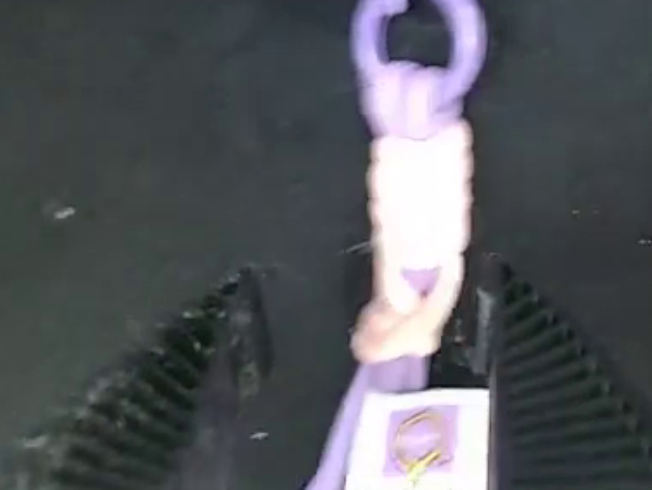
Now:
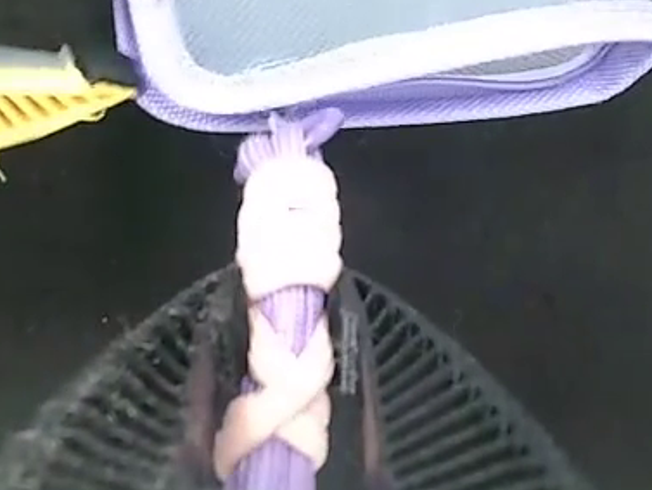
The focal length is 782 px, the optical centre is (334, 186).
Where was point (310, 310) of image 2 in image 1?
moved
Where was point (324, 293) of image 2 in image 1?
moved
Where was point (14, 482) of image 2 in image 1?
on the gripper
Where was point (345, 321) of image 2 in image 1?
moved
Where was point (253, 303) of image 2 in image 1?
moved
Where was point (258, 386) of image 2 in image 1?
moved
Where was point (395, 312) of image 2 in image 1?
on the gripper
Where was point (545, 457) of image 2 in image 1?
on the gripper
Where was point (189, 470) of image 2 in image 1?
on the gripper
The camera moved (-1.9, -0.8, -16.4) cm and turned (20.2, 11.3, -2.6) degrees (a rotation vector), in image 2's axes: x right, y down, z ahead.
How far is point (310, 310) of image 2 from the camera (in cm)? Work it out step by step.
Same point in image 1: it moved, so can't triangulate
Depth ≈ 13.3 cm
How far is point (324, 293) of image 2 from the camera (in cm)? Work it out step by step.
Same point in image 1: it moved, so can't triangulate
Depth ≈ 13.7 cm
